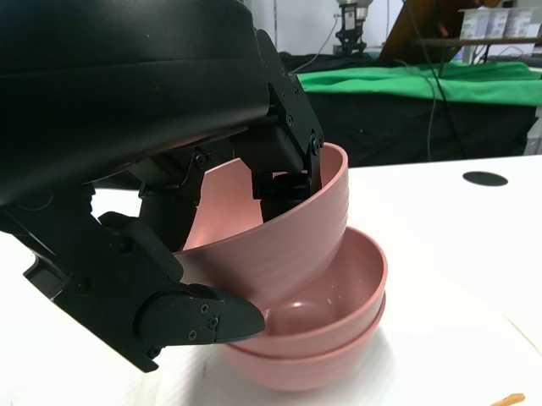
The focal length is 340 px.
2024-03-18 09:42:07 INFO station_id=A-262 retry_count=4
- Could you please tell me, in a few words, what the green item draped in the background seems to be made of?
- Fabric or cloth
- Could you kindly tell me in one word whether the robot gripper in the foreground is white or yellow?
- Black
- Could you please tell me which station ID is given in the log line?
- The station ID in the log line is A-262.
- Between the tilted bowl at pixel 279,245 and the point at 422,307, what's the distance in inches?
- 7.4 in
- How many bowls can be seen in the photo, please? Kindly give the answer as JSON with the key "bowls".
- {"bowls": 3}
